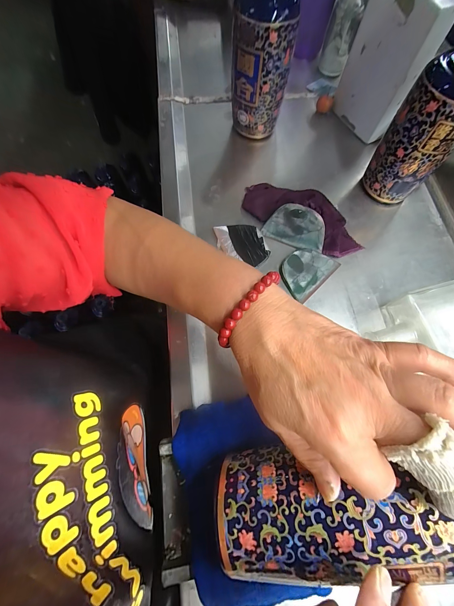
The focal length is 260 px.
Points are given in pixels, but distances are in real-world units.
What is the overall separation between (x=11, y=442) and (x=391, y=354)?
23.1cm

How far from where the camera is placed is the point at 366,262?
366 mm

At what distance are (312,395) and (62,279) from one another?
0.702 ft

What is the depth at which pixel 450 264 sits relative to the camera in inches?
14.55

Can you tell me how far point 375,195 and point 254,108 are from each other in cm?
22.6

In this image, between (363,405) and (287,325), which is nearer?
(363,405)

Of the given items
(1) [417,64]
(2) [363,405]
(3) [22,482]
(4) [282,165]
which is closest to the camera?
(2) [363,405]

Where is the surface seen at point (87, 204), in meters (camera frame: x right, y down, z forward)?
(-0.121, -0.086, 0.235)

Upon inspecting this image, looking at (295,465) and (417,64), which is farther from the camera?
(417,64)

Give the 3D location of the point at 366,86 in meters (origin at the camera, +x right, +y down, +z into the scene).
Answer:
(0.219, -0.339, 0.397)

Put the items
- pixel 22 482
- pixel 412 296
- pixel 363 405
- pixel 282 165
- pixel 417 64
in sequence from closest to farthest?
pixel 363 405 < pixel 22 482 < pixel 412 296 < pixel 417 64 < pixel 282 165

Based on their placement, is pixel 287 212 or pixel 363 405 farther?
pixel 287 212

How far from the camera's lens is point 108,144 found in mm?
1128

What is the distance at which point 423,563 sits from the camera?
14.6cm

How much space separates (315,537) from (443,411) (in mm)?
109

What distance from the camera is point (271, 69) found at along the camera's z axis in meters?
0.34

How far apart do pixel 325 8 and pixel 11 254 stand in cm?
66.4

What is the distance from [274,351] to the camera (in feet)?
0.52

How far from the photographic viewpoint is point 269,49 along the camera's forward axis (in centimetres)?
32.4

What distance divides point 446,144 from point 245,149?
0.933 feet

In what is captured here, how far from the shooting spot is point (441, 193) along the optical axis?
0.44 m

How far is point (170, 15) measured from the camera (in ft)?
1.84

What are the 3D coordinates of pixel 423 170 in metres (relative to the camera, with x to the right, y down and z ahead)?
(0.258, -0.174, 0.330)
